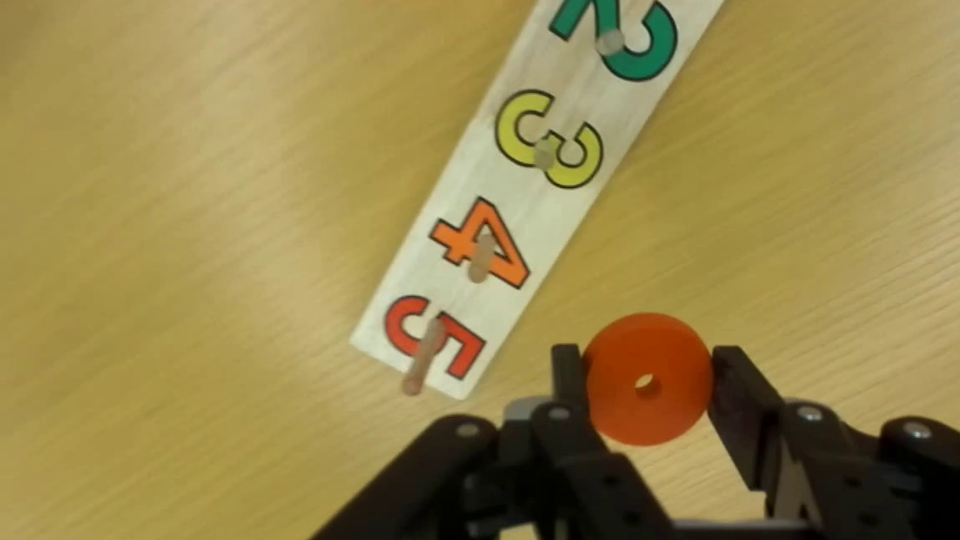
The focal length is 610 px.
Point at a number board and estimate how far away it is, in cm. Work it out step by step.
Pixel: (522, 191)
Edges: (467, 125), (593, 205)
Apparent size = √((593 - 467)² + (205 - 125)²) = 149 px
Physical size ≈ 5.4 cm
Depth = focal length × physical size / apparent size = 610 × 5.4 / 149 = 22.1 cm
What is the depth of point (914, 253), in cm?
25.3
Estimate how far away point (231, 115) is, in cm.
22.8
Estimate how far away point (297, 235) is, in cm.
24.5
